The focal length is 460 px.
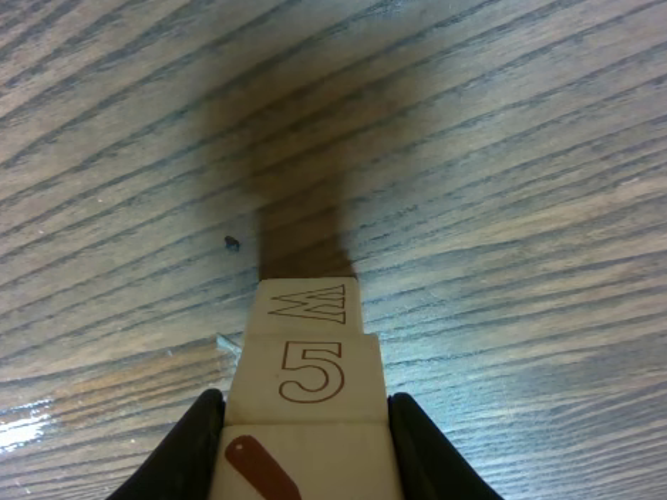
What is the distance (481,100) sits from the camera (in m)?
0.117

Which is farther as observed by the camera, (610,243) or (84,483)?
(84,483)

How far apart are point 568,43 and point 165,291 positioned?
5.06 inches

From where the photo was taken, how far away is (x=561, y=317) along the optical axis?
14.4 cm

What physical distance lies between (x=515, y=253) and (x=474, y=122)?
0.041 metres

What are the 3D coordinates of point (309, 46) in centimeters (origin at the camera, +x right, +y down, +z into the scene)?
(-0.6, -5.0, 11.2)

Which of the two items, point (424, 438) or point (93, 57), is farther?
point (93, 57)

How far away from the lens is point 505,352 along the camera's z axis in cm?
14.9

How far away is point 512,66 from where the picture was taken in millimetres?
114

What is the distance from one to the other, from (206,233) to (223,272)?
13 millimetres

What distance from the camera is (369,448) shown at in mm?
77

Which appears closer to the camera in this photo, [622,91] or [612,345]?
[622,91]

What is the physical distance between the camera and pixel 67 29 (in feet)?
0.363

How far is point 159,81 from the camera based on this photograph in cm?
11.6

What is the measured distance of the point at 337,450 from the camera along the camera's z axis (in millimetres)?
76

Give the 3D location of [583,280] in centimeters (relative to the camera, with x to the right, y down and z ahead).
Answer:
(7.4, 0.9, 13.8)

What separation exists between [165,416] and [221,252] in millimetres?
69

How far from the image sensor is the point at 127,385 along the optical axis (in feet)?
0.510

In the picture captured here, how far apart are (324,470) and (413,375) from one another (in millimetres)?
85

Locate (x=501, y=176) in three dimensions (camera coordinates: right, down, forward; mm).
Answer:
(45, -20, 125)

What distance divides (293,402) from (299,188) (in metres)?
0.062

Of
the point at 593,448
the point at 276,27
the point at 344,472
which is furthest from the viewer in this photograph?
the point at 593,448

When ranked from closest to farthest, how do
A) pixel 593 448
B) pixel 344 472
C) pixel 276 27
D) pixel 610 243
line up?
pixel 344 472, pixel 276 27, pixel 610 243, pixel 593 448
